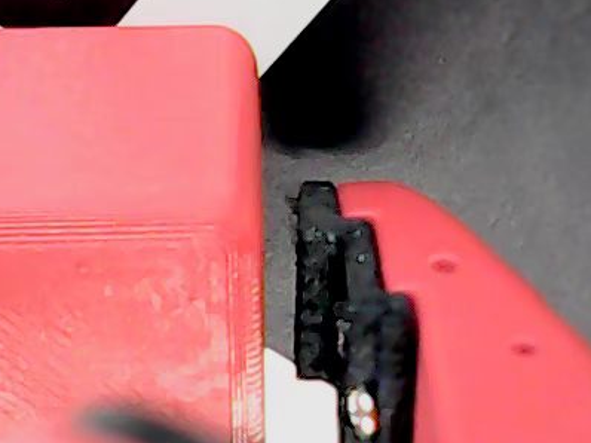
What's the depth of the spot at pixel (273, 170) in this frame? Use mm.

About 62 millimeters.

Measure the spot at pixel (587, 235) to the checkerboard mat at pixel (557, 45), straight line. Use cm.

About 1.3 centimeters.

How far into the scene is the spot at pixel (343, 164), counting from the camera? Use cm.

About 6.2 centimeters.

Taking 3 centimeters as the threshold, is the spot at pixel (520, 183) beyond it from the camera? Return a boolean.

True

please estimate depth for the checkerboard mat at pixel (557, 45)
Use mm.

About 59 millimeters.

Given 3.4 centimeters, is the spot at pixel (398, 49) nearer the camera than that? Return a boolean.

False

